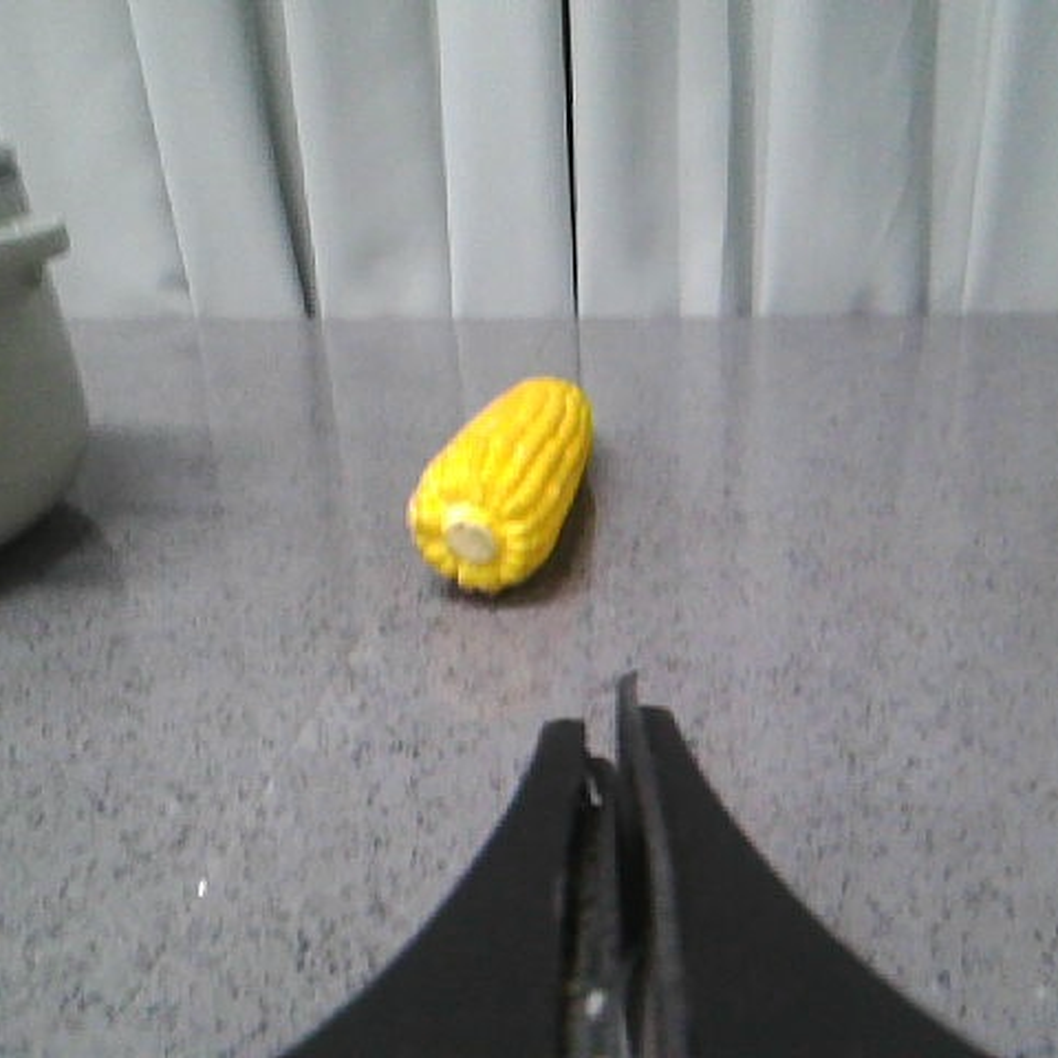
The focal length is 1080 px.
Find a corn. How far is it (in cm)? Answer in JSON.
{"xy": [492, 501], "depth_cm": 35.9}
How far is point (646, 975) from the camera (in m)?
0.079
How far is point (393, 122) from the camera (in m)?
0.750
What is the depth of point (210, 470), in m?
0.508
